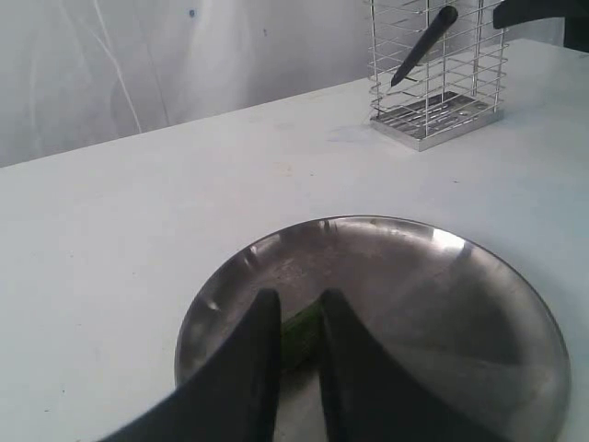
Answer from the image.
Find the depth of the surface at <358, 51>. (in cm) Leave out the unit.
82.2
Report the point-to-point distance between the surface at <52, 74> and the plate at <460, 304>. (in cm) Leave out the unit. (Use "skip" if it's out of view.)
65.2
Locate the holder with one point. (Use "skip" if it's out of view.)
<437, 101>
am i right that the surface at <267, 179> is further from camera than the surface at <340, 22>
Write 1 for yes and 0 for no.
0
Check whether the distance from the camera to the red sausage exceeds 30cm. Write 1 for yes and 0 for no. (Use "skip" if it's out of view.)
skip
